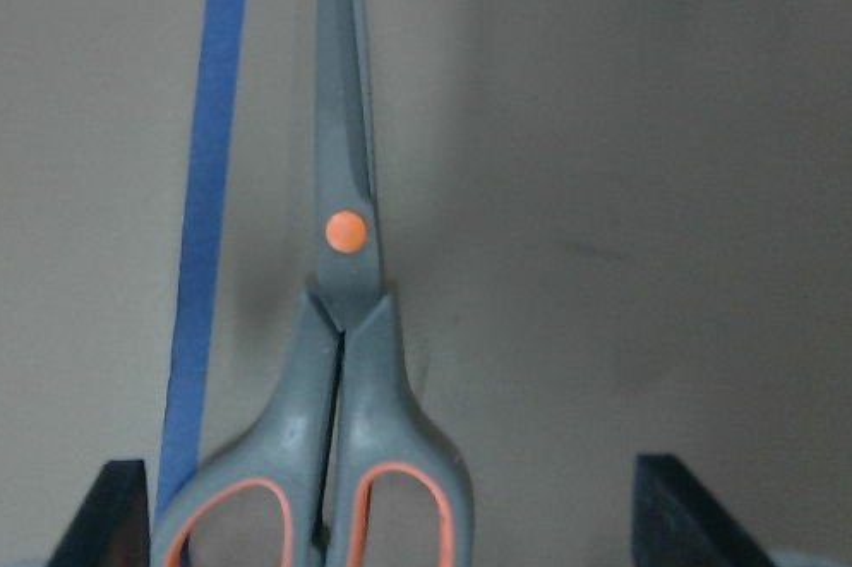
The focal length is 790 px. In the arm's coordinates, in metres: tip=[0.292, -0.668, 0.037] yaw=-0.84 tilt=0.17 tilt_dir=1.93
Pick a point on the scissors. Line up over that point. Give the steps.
Scissors: pixel (343, 360)
Spot straight below the gripper: (395, 422)
Error right in the image ≈ -0.013 m
Error up in the image ≈ 0.014 m
Image right, in the arm's axes = (cos(yaw), sin(yaw)) = (cos(-0.84), sin(-0.84)) = (0.667, -0.745)
Image up, in the arm's axes = (-sin(yaw), cos(yaw)) = (0.745, 0.667)
Move = error right × image right + error up × image up = -0.013 × (0.667, -0.745) + 0.014 × (0.745, 0.667) = (0.002, 0.019) m
Target = tip + move = (0.292, -0.668) + (0.002, 0.019) = (0.294, -0.649) m
Length of the move = √(0.002² + 0.019²) = 0.019 m
Lined up to begin with (within 0.02 m)? 0.019 < 0.02, so yes
